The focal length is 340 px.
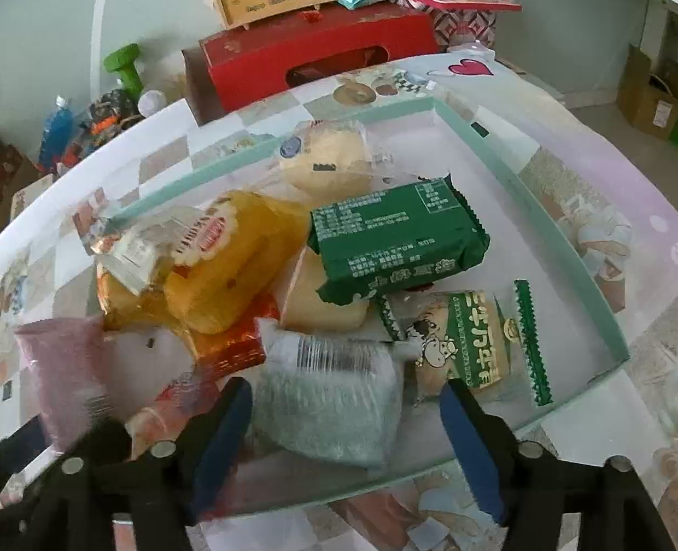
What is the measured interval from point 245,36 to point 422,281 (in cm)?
49.6

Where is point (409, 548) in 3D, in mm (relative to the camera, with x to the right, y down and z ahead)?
(32, 125, 115)

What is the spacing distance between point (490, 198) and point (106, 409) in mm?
261

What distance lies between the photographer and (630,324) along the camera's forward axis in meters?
0.13

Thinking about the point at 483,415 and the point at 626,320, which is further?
the point at 626,320

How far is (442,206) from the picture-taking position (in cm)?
14.6

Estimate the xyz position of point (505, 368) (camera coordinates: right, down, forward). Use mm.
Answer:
(73, 40, 131)

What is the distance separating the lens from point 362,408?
0.412 ft

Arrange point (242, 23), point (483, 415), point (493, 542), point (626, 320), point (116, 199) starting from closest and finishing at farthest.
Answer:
point (483, 415) → point (493, 542) → point (626, 320) → point (116, 199) → point (242, 23)

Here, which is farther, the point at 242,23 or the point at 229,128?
the point at 242,23

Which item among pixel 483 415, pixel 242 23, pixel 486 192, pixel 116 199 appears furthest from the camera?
pixel 242 23

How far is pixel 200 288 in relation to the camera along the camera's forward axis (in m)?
0.15

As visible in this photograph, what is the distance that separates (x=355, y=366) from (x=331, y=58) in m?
0.42

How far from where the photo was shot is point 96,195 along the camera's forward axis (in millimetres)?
302

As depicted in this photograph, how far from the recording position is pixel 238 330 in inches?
6.64

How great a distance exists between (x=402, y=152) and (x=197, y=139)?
21.5 cm

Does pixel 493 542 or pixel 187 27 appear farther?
pixel 187 27

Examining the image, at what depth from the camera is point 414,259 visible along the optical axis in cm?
13.4

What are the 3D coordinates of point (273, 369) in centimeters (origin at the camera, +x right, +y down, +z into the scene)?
(-2.9, 4.1, 14.2)

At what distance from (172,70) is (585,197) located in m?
0.67

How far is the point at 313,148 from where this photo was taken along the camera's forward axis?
170mm

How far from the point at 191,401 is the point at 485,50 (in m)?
0.63

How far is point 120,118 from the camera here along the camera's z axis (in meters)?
0.45
